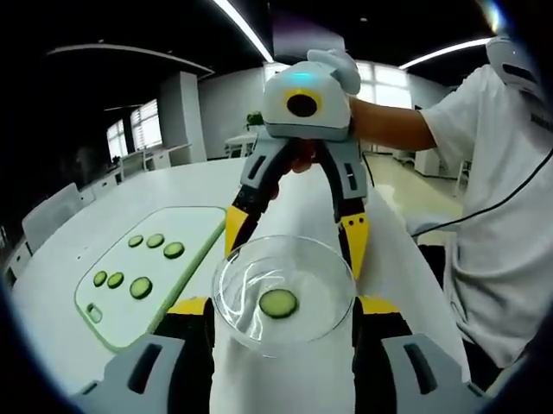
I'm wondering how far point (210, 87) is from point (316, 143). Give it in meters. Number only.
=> 5.338
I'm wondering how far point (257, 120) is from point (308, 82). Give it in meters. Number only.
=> 2.725
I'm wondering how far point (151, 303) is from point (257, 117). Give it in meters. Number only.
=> 2.793
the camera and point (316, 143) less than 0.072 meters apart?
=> no
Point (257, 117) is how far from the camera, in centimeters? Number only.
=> 248.4
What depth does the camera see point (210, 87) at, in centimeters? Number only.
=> 387.9
